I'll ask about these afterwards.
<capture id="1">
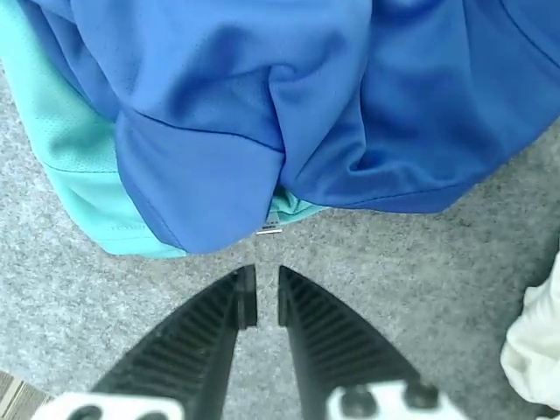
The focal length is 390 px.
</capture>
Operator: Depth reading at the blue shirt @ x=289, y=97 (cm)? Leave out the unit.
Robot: 15.0
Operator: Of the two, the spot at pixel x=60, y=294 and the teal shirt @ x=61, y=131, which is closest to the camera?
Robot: teal shirt @ x=61, y=131
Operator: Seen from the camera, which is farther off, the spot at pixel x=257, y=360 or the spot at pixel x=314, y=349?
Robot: spot at pixel x=257, y=360
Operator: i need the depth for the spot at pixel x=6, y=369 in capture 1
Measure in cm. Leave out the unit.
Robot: 25.4
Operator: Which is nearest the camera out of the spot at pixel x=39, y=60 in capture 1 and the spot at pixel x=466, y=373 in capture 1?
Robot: spot at pixel x=39, y=60 in capture 1
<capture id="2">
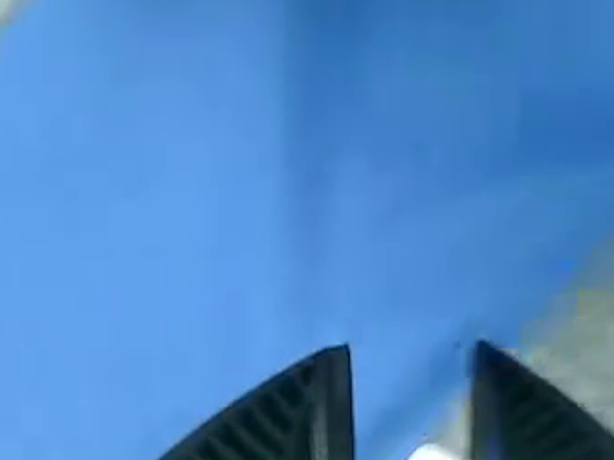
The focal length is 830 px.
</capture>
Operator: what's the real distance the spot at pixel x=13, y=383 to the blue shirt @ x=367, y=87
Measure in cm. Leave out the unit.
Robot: 12.7
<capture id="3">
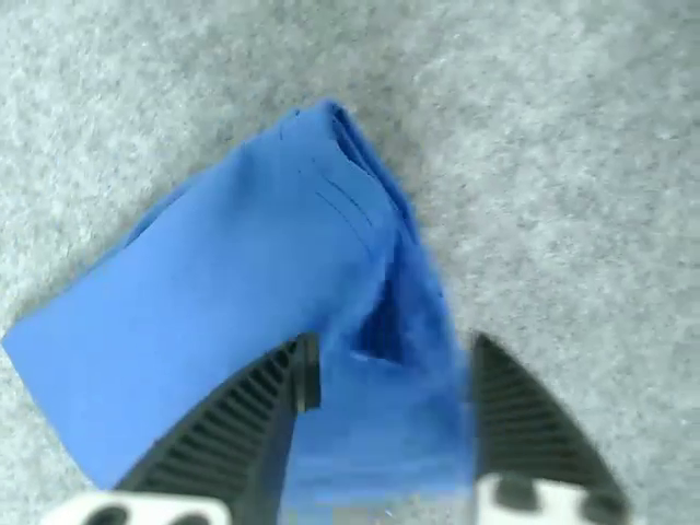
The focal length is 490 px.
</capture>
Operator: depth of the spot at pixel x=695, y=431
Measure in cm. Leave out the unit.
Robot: 21.5
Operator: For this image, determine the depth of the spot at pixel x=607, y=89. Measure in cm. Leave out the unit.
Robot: 19.5
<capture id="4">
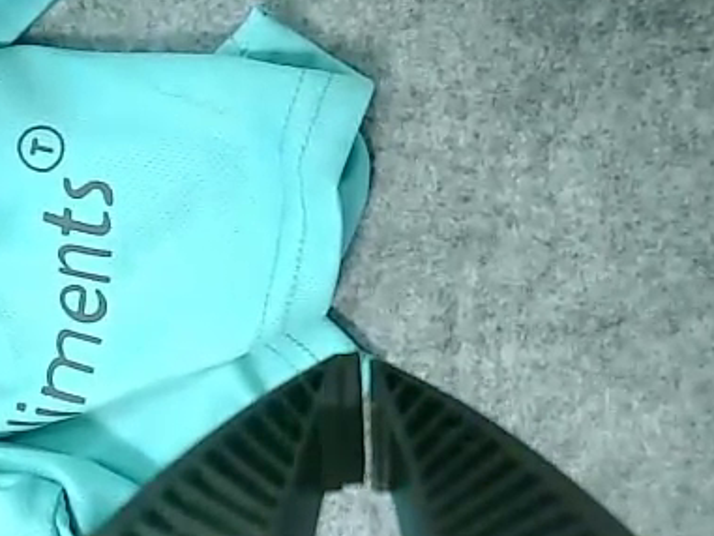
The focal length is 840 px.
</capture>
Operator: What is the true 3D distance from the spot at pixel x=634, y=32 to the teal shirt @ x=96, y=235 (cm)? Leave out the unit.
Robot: 14.6
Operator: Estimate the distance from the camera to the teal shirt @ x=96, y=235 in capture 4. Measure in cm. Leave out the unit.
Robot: 22.2
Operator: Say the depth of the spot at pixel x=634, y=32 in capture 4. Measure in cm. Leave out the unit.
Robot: 20.6
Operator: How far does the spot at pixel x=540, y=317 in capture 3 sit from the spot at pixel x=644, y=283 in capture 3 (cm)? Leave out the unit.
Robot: 4.4
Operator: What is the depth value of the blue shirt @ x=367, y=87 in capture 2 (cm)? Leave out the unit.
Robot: 19.7
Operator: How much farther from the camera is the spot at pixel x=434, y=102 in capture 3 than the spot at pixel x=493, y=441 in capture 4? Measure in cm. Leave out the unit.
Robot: 9.0
